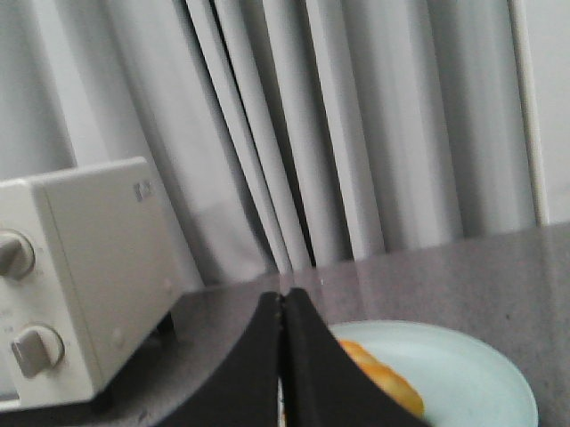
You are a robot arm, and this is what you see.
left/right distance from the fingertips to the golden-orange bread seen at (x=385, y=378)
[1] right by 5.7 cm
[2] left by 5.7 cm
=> [1]
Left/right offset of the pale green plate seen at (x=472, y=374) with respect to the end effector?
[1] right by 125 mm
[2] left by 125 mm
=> [1]
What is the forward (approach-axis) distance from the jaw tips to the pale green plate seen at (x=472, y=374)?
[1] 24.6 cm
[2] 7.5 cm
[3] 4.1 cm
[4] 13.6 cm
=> [4]
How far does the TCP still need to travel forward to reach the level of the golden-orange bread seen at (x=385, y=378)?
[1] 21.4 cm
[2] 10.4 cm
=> [2]
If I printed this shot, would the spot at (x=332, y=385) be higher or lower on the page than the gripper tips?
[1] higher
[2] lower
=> [2]
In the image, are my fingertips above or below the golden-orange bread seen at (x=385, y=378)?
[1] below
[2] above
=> [2]
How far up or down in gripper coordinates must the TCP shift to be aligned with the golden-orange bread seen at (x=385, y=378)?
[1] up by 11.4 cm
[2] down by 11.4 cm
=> [2]
